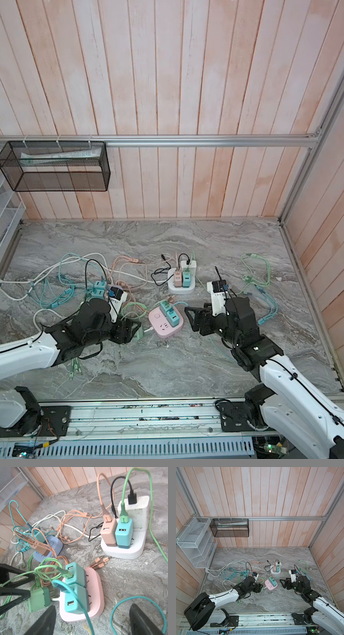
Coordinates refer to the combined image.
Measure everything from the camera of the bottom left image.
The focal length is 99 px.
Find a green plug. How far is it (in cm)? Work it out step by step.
Position in the image: (38, 600)
Endpoints: (35, 589), (42, 608)
Apparent size = sqrt((42 - 35)**2 + (608 - 589)**2) = 20 px
Real size ~ 4.5 cm
Distance = focal length * real size / apparent size = 99 * 4.5 / 20 = 22.3 cm
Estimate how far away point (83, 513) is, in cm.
39.7
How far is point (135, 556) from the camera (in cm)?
21.4
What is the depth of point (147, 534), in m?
0.241
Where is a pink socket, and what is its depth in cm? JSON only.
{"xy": [97, 589], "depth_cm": 20.0}
